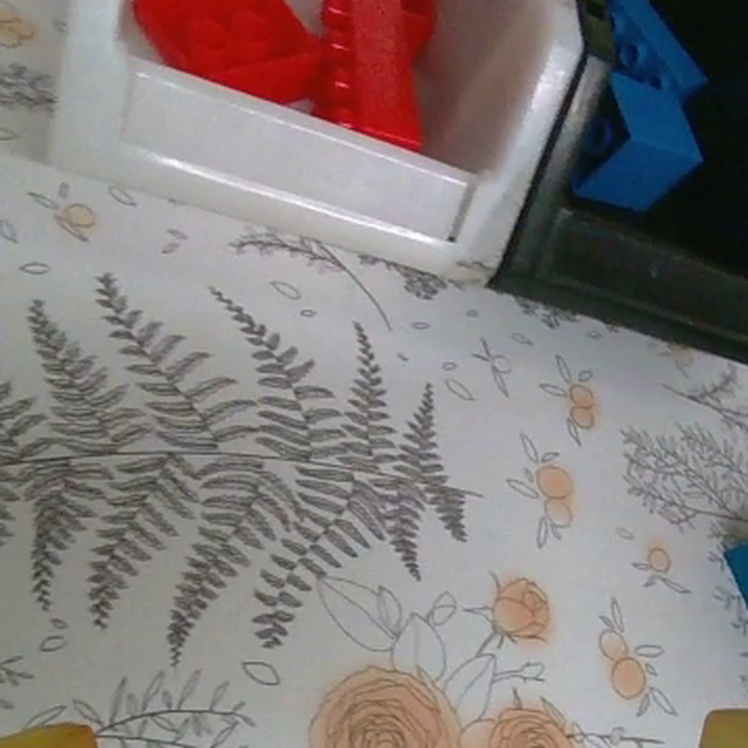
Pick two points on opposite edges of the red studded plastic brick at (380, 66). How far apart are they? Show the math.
Actual size ≈ 2.6 cm
Edge pixels: (325, 66), (411, 66)
Size in pixels = 411 − 325 = 86 px
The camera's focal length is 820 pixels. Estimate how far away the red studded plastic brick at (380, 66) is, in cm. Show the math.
Depth = focal length × actual size / size in pixels = 820 × 2.6 / 86 = 24.8 cm
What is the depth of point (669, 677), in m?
0.242
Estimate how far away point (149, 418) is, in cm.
20.4
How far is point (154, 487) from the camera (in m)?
0.197
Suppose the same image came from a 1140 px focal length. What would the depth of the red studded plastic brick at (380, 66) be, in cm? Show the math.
Depth = focal length × actual size / size in pixels = 1140 × 2.6 / 86 = 34.5 cm
